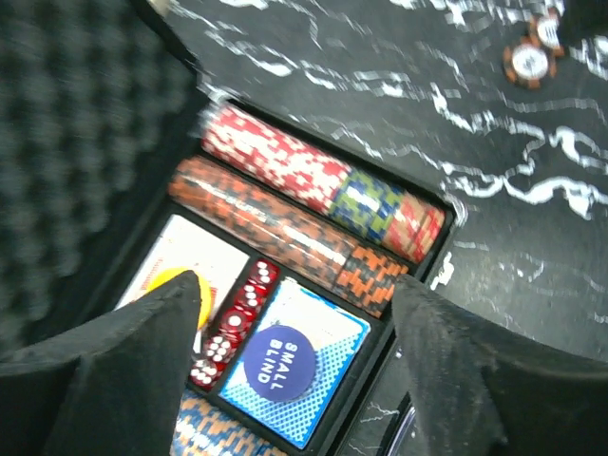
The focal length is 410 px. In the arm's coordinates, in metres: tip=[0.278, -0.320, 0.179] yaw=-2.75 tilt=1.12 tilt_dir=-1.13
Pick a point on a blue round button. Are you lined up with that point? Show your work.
Blue round button: at (280, 353)
Going straight down, the gripper lands at: (318, 305)
Offset right in the picture: about -0.024 m
Offset up in the picture: about -0.031 m
Picture right, in the arm's axes = (cos(yaw), sin(yaw)) = (cos(-2.75), sin(-2.75)) = (-0.924, -0.382)
Picture up, in the arm's axes = (-sin(yaw), cos(yaw)) = (0.382, -0.924)
Move = offset right * picture right + offset up * picture up = -0.024 * (-0.924, -0.382) + (-0.031) * (0.382, -0.924) = (0.010, 0.038) m
New position = tip + move = (0.278, -0.320) + (0.010, 0.038) = (0.288, -0.282) m
Length of the move = sqrt(0.010^2 + 0.038^2) = 0.039 m
Lined up (within 0.02 m)? 0.039 >= 0.02, so no
